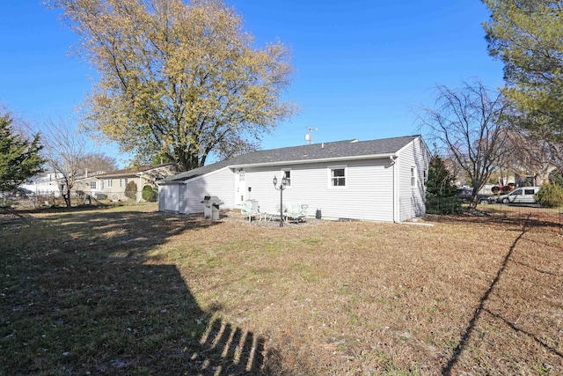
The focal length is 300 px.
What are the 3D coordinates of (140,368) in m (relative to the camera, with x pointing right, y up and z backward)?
(-1.32, -1.69, -2.79)

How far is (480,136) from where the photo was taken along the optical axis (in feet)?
51.7

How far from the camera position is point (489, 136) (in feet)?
53.4

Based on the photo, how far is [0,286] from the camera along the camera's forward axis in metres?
5.07

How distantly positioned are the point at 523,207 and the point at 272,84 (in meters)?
20.4

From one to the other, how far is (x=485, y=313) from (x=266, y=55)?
2192 cm

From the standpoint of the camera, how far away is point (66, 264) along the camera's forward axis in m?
6.54

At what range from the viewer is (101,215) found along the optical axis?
17.1 meters

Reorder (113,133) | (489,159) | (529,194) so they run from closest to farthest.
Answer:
(489,159)
(113,133)
(529,194)

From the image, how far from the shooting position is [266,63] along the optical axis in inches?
891

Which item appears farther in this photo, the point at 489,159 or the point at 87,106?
the point at 87,106

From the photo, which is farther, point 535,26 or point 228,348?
point 535,26

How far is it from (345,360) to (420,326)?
1.24m

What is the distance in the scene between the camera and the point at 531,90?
859 centimetres

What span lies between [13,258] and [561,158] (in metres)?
26.0

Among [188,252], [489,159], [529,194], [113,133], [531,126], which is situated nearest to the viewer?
[188,252]

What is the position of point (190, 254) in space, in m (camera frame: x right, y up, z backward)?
(-2.26, -1.64, -7.39)

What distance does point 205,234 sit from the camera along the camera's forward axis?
10.1 m

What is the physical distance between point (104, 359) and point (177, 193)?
1580 cm

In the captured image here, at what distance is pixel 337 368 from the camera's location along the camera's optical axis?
283 cm

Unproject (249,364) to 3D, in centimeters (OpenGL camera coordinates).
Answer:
(-31, -171, -289)

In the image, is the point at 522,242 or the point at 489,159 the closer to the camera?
the point at 522,242

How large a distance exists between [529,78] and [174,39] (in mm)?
19910
